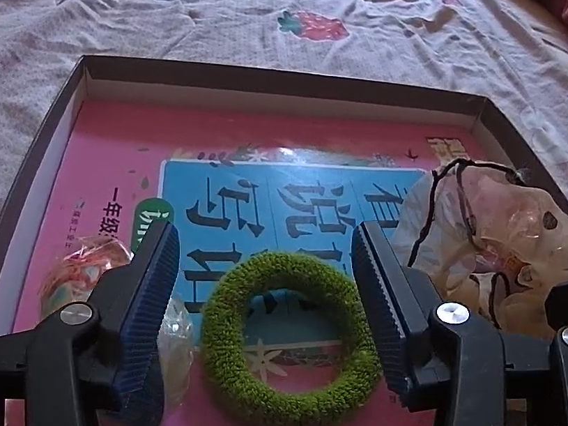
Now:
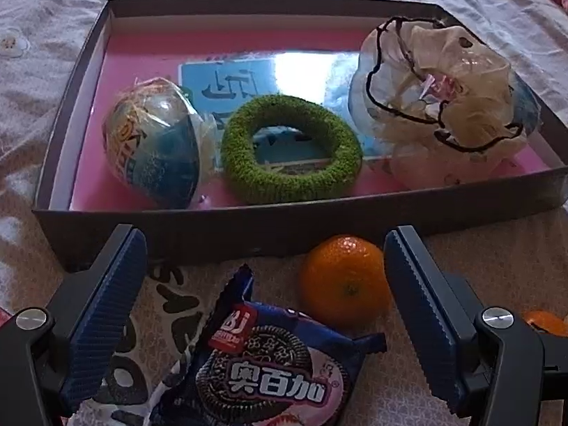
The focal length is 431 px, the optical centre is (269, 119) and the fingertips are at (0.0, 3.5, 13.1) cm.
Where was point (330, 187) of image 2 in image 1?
[340, 417]
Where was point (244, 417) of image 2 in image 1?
out of view
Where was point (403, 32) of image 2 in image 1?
[467, 183]
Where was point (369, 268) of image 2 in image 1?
out of view
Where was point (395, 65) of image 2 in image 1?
[449, 230]
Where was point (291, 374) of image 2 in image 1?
out of view
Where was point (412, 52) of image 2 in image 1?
[477, 218]
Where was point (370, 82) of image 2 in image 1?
[415, 255]
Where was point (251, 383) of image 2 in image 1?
out of view
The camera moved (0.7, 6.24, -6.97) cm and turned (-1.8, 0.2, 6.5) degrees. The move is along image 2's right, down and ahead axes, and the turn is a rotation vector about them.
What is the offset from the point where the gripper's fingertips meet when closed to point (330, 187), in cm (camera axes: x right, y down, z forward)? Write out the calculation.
Same point in image 1: (340, 417)
Lens distortion: too large to triangulate
Depth ≈ 19.4 cm
Right of the camera = (x - centre x) · depth / focal length = (330 - 269) · 19.4 / 431 = 2.7 cm
Down from the camera = (y - centre y) · depth / focal length = (187 - 119) · 19.4 / 431 = 3.1 cm
From the fingertips = (right, down, depth) - fingertips = (2.7, 3.1, 19.4) - (0.0, 3.5, 13.1) = (2.7, -0.4, 6.3) cm
Between the fingers? no
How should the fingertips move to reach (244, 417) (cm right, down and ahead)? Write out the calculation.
Same point in image 1: out of view, so can't triangulate
Depth ≈ 11.6 cm
Right of the camera ≈ -0.8 cm
Down from the camera ≈ 9.7 cm
From the fingertips = (right, down, depth) - fingertips = (-0.8, 9.7, 11.6) - (0.0, 3.5, 13.1) = (-0.8, 6.2, -1.5) cm
Between the fingers? no
